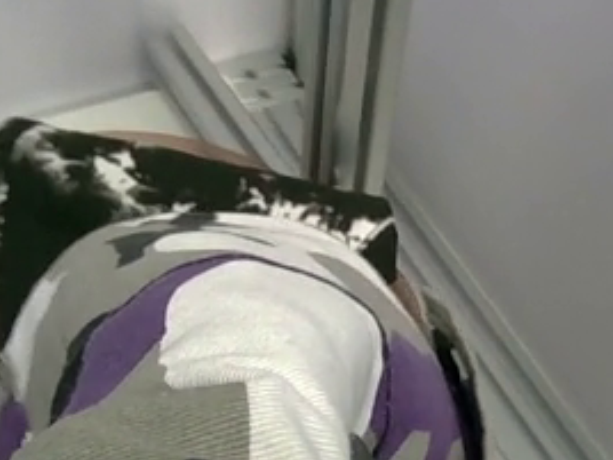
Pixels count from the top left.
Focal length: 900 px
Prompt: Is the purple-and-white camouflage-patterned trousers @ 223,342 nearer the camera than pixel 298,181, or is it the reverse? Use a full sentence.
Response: Weighing the purple-and-white camouflage-patterned trousers @ 223,342 against pixel 298,181 for camera distance, the nearer is the purple-and-white camouflage-patterned trousers @ 223,342.

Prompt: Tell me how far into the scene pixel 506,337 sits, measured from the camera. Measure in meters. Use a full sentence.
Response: Looking through the camera, pixel 506,337 is about 0.631 meters away.

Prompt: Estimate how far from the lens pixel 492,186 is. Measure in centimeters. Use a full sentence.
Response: Pixel 492,186 appears at a camera distance of 61.0 centimeters.

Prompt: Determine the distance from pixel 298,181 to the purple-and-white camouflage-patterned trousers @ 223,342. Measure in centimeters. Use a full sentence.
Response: In the real scene, pixel 298,181 and the purple-and-white camouflage-patterned trousers @ 223,342 are separated by 38.1 centimeters, point to point.

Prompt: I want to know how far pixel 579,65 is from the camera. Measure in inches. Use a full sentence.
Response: In camera coordinates, pixel 579,65 has a depth of 19.6 inches.

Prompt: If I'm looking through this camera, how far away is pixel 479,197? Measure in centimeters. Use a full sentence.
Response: The distance between the lens and pixel 479,197 is 63.2 centimeters.

